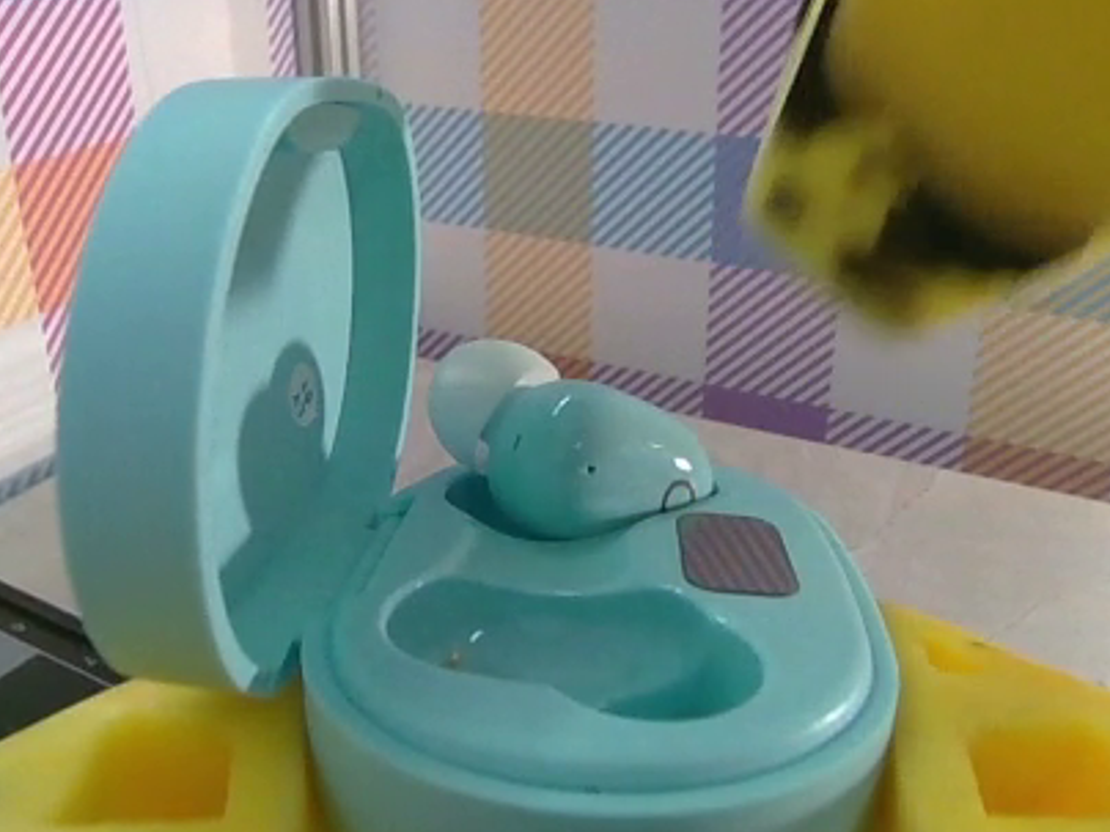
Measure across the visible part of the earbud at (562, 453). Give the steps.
True span ≈ 1.4 cm
Edge pixels: (527, 531), (593, 386)
Span in pixels = √((593 - 527)² + (531 - 386)²) = 159 px
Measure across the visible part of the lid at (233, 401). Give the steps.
True span ≈ 4.0 cm
Edge pixels: (202, 686), (269, 80)
Span in pixels = √((269 - 202)² + (686 - 80)²) = 610 px
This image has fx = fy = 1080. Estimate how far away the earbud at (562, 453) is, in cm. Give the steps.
Depth = focal length · true span / span in pixels = 1080 · 1.4 / 159 = 9.5 cm
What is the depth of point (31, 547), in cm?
53.3
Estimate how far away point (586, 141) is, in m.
0.741
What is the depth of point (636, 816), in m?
0.060
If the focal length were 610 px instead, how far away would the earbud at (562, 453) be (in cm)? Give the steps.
Depth = focal length · true span / span in pixels = 610 · 1.4 / 159 = 5.4 cm
